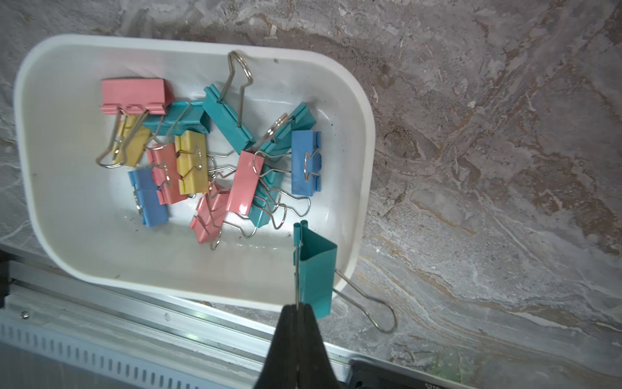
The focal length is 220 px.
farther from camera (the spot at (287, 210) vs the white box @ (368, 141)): The spot at (287, 210)
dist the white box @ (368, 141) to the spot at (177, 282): 17.2 cm
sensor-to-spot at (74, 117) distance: 17.7 cm
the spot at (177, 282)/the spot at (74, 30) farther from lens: The spot at (74, 30)
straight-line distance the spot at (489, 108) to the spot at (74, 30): 37.8 cm
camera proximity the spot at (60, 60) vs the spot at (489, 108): The spot at (60, 60)
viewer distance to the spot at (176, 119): 18.6 cm
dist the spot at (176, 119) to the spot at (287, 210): 12.2 cm
